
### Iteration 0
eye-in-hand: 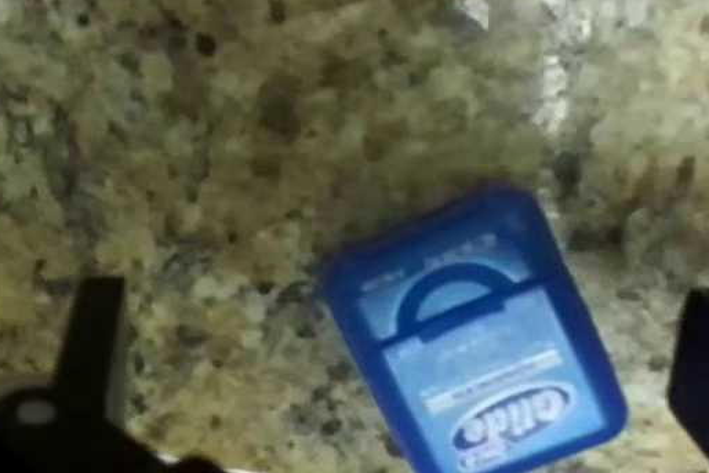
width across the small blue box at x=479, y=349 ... 0.039 m

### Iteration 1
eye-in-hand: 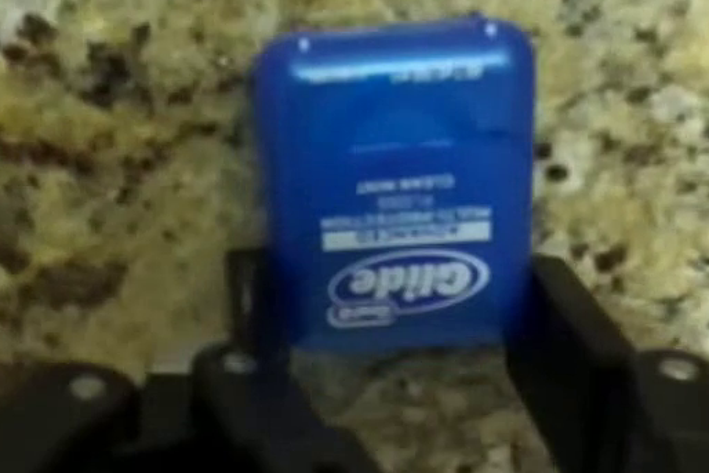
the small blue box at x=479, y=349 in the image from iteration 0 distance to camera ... 0.174 m
